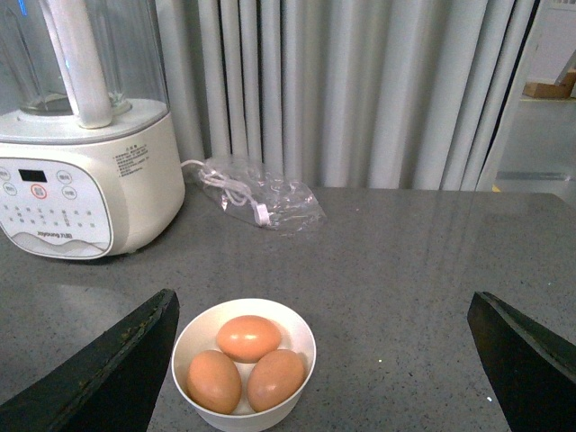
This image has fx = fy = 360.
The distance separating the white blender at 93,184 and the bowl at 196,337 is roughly 8 inches.
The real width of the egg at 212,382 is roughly 2 inches.
